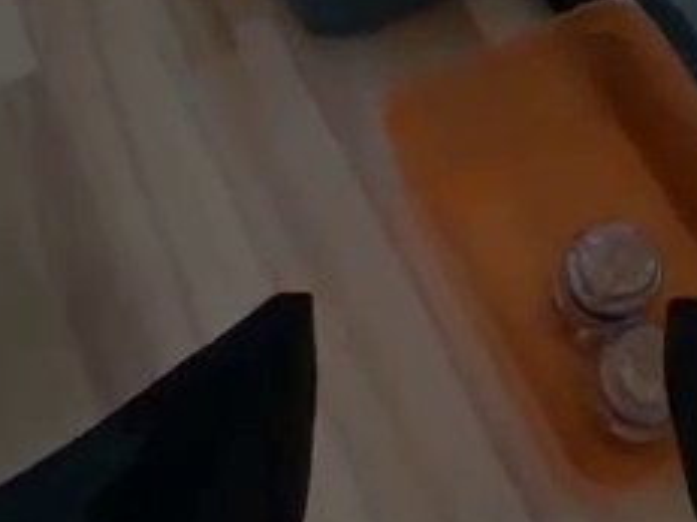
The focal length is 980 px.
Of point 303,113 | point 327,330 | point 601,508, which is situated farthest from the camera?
point 303,113

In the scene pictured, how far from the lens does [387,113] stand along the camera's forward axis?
419 millimetres

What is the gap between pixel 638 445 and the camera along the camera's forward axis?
40.4 centimetres

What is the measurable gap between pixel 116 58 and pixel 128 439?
17.81 inches

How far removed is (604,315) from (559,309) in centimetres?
4.7

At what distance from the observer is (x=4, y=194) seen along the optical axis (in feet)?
1.554

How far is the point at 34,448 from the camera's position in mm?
427

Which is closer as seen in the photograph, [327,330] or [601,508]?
[601,508]

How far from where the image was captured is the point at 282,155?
0.473 metres

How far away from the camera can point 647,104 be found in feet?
1.421

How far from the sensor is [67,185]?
0.474 m

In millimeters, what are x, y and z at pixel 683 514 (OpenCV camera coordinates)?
(136, 102, 400)

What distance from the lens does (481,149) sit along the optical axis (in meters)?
0.461

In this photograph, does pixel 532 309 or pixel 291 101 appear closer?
pixel 532 309

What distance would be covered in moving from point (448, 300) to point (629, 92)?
0.127m

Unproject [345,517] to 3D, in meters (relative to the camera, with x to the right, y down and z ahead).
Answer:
(0.000, 0.103, 0.409)

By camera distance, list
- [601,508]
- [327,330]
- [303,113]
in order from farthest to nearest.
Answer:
[303,113] → [327,330] → [601,508]

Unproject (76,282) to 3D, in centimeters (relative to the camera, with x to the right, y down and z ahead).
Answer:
(-12.1, 0.9, 45.5)

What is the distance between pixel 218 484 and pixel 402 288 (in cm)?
37.3

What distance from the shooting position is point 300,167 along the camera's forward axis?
0.471m

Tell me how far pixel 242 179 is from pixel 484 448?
16.7 centimetres

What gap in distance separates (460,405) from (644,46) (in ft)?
0.572

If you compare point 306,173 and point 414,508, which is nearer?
point 414,508
